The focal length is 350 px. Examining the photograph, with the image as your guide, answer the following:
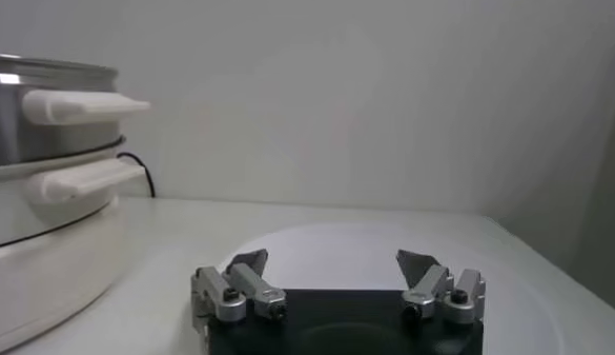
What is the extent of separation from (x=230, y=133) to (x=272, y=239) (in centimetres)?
27.5

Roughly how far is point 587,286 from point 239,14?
2.779ft

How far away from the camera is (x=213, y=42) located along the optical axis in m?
0.598

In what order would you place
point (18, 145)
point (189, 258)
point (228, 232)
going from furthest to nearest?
point (228, 232)
point (189, 258)
point (18, 145)

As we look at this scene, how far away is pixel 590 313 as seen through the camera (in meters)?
0.348

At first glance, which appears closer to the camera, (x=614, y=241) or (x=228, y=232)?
(x=228, y=232)

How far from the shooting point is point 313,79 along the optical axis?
602 millimetres

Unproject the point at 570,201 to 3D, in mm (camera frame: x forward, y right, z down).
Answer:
(631, 497, 46)

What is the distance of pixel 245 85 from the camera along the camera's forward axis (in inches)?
24.07

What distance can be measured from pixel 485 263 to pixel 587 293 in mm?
116

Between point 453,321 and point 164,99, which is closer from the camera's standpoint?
point 453,321

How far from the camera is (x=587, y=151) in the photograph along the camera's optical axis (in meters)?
0.607

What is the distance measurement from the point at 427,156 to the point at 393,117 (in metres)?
0.096

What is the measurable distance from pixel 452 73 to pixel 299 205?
0.362 m

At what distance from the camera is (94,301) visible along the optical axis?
0.343 meters

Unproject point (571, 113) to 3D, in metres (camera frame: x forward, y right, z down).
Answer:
(0.592, 0.468, -0.114)

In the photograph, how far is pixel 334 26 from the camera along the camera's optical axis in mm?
579

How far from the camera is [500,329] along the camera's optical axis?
306 mm

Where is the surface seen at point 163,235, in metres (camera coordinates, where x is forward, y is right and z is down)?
(0.502, -0.208, 0.083)

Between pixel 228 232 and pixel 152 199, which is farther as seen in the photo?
pixel 152 199

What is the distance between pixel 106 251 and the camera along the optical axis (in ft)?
1.134

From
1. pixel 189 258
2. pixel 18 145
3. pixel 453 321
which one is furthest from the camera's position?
pixel 189 258

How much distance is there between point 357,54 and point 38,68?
0.456 meters
